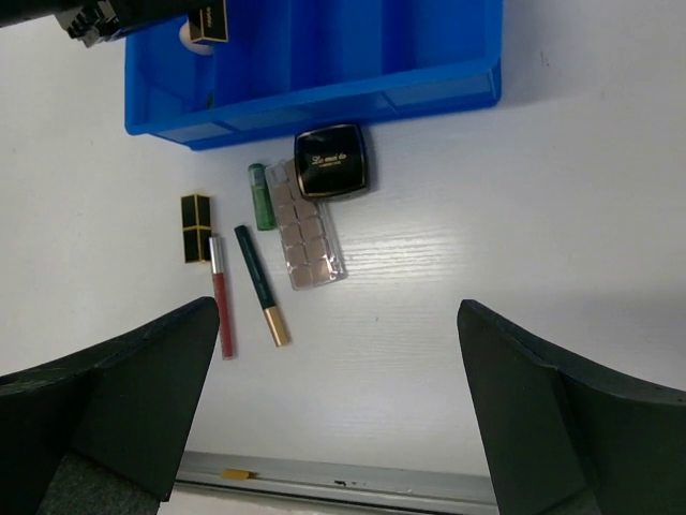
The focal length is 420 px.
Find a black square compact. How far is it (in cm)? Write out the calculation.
Location: (332, 171)
Edge pixels: (296, 167), (366, 157)
Apparent size = sqrt((366 - 296)^2 + (167 - 157)^2) = 71 px
Real size ≈ 6.6 cm
Depth = focal length * real size / apparent size = 420 * 6.6 / 71 = 39.0 cm
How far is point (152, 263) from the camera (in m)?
0.498
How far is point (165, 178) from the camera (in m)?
0.493
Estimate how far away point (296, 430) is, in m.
0.418
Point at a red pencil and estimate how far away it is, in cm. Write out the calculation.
Location: (215, 241)
Edge pixels: (215, 236), (227, 359)
Apparent size = sqrt((227 - 215)^2 + (359 - 236)^2) = 124 px
Real size ≈ 13.1 cm
Depth = focal length * real size / apparent size = 420 * 13.1 / 124 = 44.4 cm
